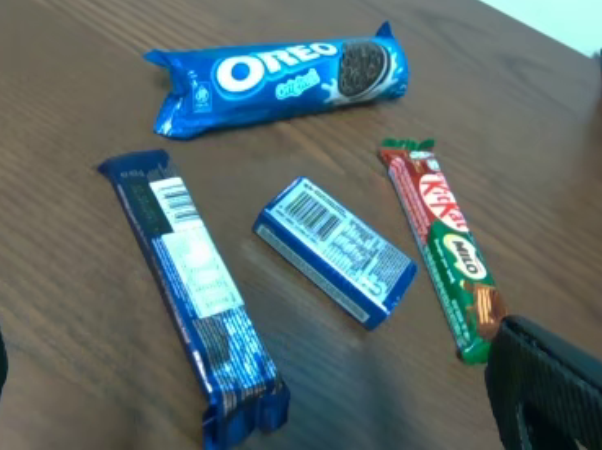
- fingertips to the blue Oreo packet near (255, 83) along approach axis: 0.217 m
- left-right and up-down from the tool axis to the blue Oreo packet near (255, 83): 0.007 m to the right, then 0.022 m down
